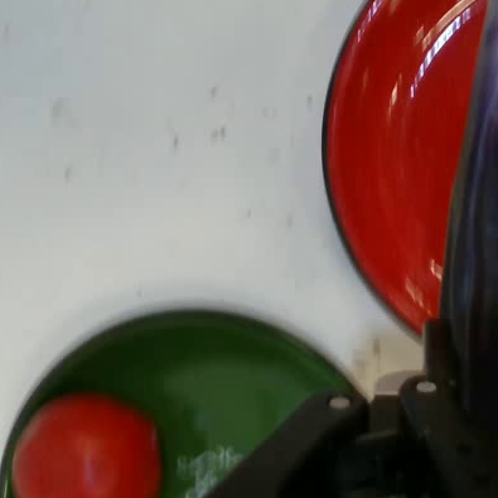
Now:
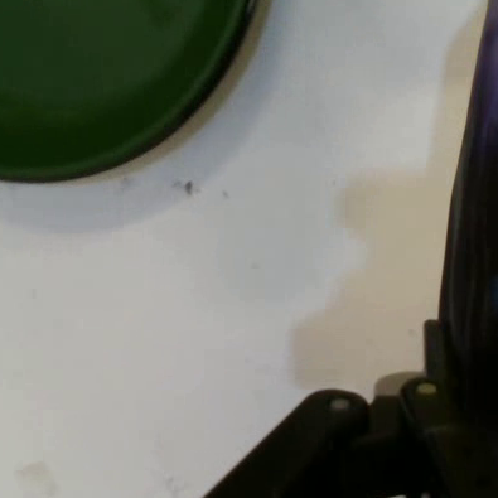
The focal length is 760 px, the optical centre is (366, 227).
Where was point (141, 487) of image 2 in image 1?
out of view
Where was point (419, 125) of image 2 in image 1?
out of view
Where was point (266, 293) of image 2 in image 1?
out of view
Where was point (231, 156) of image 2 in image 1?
out of view
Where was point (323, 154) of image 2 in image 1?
out of view
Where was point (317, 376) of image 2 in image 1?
out of view
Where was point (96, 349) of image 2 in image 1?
out of view
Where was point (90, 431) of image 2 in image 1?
out of view
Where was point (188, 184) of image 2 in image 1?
out of view
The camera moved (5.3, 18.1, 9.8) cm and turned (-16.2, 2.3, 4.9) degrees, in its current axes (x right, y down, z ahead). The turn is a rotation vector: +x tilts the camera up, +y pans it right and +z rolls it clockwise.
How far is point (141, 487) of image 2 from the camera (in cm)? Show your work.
Same point in image 1: out of view, so can't triangulate
Depth by eye: about 39.8 cm
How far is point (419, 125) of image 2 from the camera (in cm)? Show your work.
Same point in image 1: out of view, so can't triangulate
Depth by eye: about 33.0 cm
